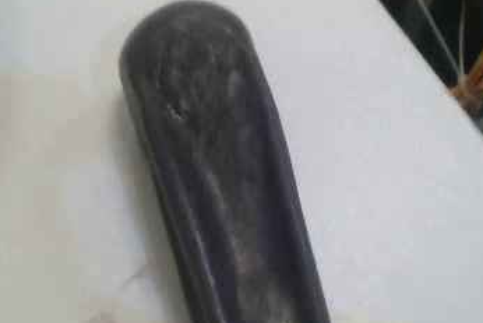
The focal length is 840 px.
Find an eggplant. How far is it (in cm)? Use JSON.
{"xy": [196, 88], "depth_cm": 22.3}
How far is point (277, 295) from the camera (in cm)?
20.7
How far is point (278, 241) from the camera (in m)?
0.210
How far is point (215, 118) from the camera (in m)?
0.220
